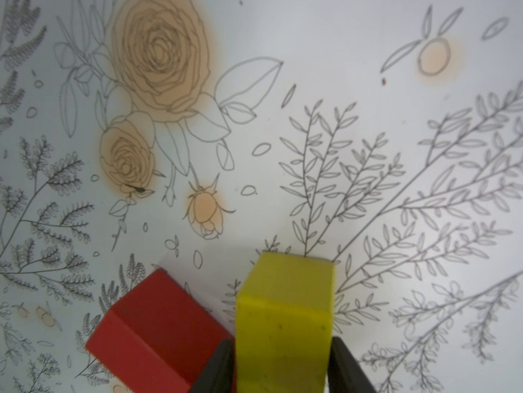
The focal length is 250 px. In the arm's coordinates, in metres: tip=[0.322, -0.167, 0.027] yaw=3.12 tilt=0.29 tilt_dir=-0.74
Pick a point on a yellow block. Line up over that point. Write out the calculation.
Yellow block: at (285, 318)
Where the gripper would land: (277, 349)
Error right in the image ≈ 0.005 m
Error up in the image ≈ 0.025 m
Image right, in the arm's axes = (cos(yaw), sin(yaw)) = (cos(3.12), sin(3.12)) = (-1.000, 0.022)
Image up, in the arm's axes = (-sin(yaw), cos(yaw)) = (-0.022, -1.000)
Move = error right * image right + error up * image up = 0.005 * (-1.000, 0.022) + 0.025 * (-0.022, -1.000) = (-0.006, -0.025) m
Goal = tip + move = (0.322, -0.167) + (-0.006, -0.025) = (0.316, -0.192) m
Length of the move = sqrt((-0.006)^2 + (-0.025)^2) = 0.026 m
Lined up to begin with (within 0.02 m)? 0.026 >= 0.02, so no
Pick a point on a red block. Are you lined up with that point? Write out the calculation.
Red block: at (156, 325)
Where the gripper would land: (277, 349)
Error right in the image ≈ -0.048 m
Error up in the image ≈ 0.007 m
Image right, in the arm's axes = (cos(yaw), sin(yaw)) = (cos(3.12), sin(3.12)) = (-1.000, 0.022)
Image up, in the arm's axes = (-sin(yaw), cos(yaw)) = (-0.022, -1.000)
Move = error right * image right + error up * image up = -0.048 * (-1.000, 0.022) + 0.007 * (-0.022, -1.000) = (0.048, -0.008) m
Goal = tip + move = (0.322, -0.167) + (0.048, -0.008) = (0.370, -0.175) m
Length of the move = sqrt(0.048^2 + (-0.008)^2) = 0.049 m
Lined up (within 0.02 m)? 0.049 >= 0.02, so no
